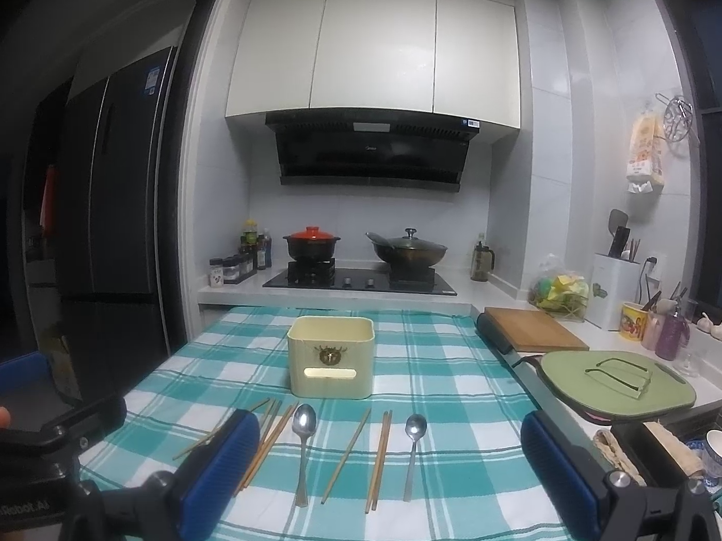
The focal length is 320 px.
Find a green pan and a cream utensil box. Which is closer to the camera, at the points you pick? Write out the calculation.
Green pan: at (607, 388), depth ~ 50.6 cm
Cream utensil box: at (330, 350), depth ~ 56.2 cm
Compare the depths: 50.6 < 56.2
Answer: green pan
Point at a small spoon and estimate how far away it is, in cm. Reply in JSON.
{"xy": [304, 425], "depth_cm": 48.3}
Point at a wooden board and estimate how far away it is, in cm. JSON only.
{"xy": [530, 329], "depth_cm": 80.6}
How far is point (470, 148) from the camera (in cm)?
146.2
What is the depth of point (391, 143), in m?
1.281
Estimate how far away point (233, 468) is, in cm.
8.5
